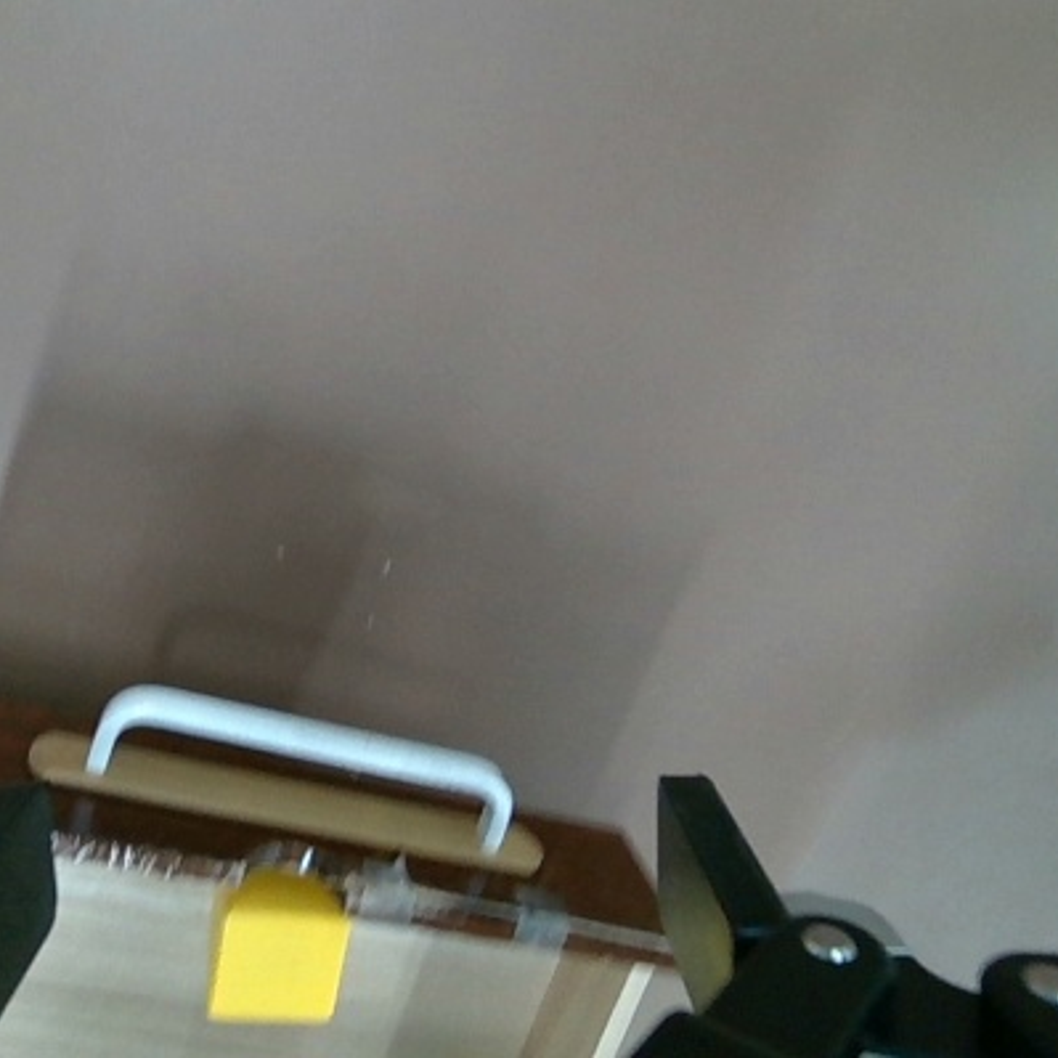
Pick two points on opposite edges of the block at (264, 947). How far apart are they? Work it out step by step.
Actual span ≈ 5.0 cm
Edge pixels: (213, 942), (344, 956)
Apparent span = sqrt((344 - 213)^2 + (956 - 942)^2) = 132 px
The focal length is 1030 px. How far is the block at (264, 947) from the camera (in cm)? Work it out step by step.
Distance = focal length * actual span / apparent span = 1030 * 5.0 / 132 = 39.0 cm
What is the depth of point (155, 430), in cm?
48.2
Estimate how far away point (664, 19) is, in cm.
46.1
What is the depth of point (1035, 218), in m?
0.521
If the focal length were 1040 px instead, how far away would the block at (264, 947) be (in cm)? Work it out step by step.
Distance = focal length * actual span / apparent span = 1040 * 5.0 / 132 = 39.4 cm
